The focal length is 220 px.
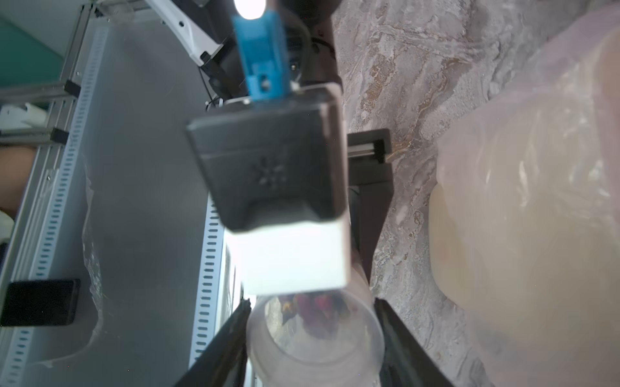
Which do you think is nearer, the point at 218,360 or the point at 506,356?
the point at 218,360

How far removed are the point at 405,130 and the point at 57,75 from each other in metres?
0.89

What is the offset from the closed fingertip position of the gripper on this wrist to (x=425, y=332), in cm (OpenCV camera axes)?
(17.1, 14.7, 22.8)

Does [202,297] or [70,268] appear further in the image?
[70,268]

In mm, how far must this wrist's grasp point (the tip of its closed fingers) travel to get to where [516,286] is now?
129

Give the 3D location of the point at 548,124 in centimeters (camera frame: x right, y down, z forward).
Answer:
(12.9, -3.3, 11.7)

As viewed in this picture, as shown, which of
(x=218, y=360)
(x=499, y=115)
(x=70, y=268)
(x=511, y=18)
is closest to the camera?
(x=218, y=360)

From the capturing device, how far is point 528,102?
0.424 ft

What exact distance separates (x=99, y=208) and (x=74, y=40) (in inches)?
18.65

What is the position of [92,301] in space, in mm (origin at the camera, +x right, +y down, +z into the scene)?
(-417, 200, 416)

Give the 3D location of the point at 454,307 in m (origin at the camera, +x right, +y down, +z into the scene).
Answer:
(0.215, 0.164, 0.324)

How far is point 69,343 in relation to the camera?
1.332 ft

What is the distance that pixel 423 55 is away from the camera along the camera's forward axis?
417mm

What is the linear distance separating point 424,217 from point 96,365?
2.050 ft

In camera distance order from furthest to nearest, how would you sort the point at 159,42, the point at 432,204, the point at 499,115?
1. the point at 159,42
2. the point at 432,204
3. the point at 499,115

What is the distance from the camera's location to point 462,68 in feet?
1.31

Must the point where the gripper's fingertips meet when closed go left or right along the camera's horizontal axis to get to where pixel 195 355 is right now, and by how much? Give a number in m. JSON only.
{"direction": "left", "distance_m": 0.195}

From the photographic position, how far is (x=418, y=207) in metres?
0.36

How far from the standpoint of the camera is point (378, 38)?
441mm

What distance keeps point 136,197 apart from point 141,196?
0.038 ft

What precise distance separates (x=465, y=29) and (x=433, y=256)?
1.336 feet

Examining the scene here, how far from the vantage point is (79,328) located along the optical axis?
16.11 inches

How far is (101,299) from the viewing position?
41.5 cm

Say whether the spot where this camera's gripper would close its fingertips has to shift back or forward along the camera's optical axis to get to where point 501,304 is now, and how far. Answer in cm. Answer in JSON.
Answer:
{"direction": "forward", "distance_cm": 4.4}

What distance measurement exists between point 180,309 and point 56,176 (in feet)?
1.40

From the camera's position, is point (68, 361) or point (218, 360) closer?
point (218, 360)

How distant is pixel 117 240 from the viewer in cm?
43.6
